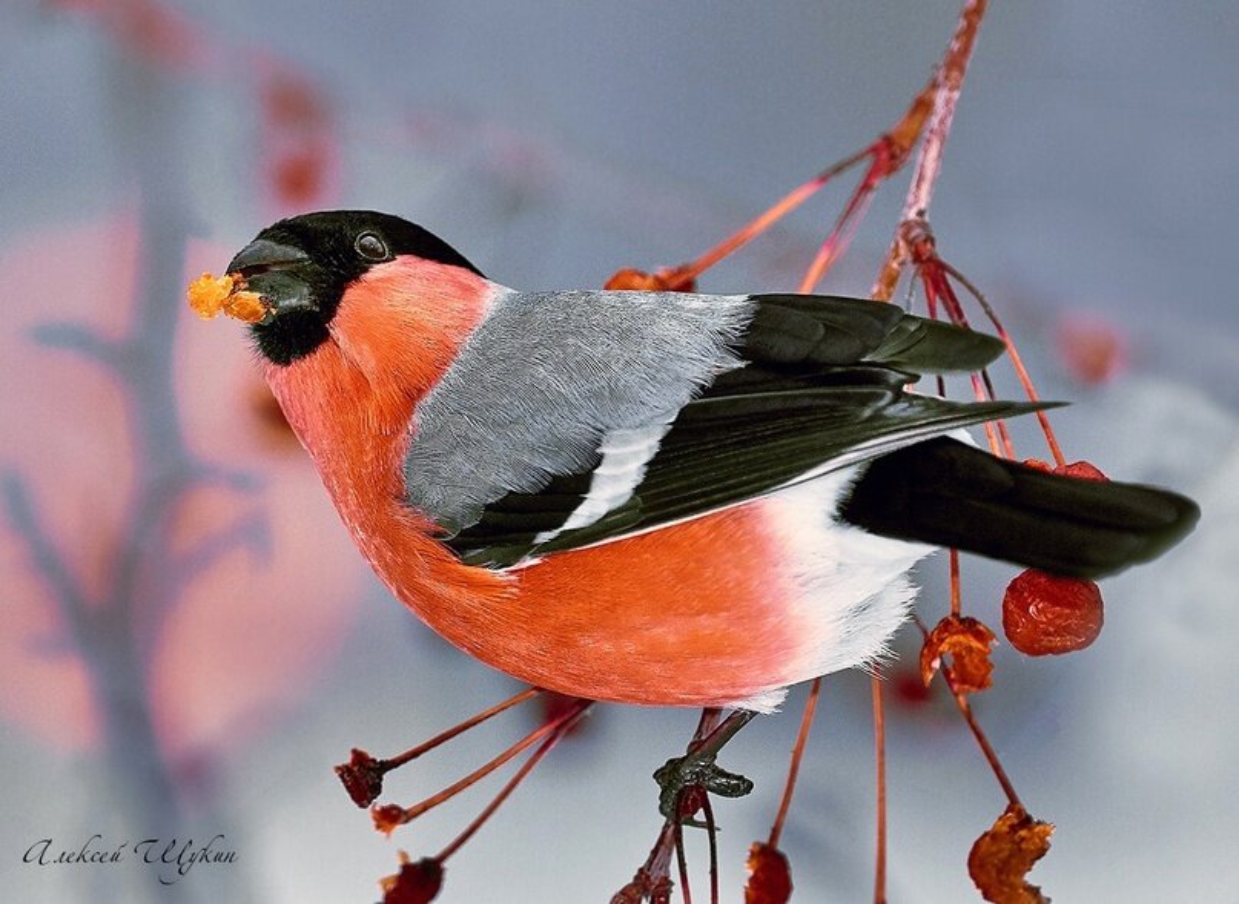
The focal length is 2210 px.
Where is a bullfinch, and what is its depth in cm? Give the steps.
Position in the image: (651, 464)
Edges: (267, 379), (1166, 548)
Size in the image = √((1166 − 267)² + (548 − 379)²) = 915 px
True size ≈ 14.0 cm
Depth = focal length × true size ÷ size in the image = 2210 × 14.0 ÷ 915 = 33.8 cm
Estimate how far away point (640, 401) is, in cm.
33.8
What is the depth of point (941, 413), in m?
0.318
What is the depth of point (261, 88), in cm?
43.5
